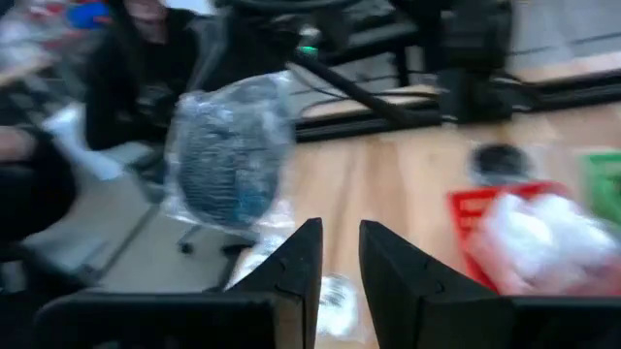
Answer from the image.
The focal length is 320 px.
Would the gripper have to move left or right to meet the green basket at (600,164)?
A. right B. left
A

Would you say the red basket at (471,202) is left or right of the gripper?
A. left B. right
B

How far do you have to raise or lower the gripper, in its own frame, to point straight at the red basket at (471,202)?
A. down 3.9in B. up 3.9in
A

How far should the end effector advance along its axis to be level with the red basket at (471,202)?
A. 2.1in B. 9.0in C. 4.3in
B

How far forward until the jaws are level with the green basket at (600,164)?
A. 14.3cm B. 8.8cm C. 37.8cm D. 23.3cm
D

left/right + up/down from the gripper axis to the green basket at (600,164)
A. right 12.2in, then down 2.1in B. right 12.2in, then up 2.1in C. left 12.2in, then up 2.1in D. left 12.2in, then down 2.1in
A

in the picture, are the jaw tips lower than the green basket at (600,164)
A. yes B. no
A

